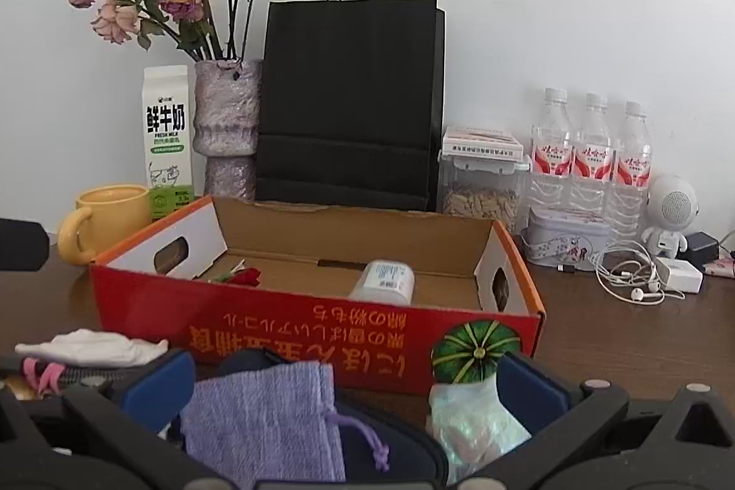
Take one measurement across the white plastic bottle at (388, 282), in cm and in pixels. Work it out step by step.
Physical size ≈ 4.1 cm
Opposite edges: (359, 279), (414, 285)
Size in pixels = √((414 − 359)² + (285 − 279)²) = 55 px
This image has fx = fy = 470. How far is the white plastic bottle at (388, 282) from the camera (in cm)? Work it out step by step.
Distance from the camera = focal length × physical size ÷ size in pixels = 470 × 4.1 ÷ 55 = 35.0 cm
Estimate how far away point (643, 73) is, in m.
0.56
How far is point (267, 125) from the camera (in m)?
0.66
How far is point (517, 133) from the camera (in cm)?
65.6
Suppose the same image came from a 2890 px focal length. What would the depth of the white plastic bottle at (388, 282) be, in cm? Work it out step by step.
Distance from the camera = focal length × physical size ÷ size in pixels = 2890 × 4.1 ÷ 55 = 215.4 cm
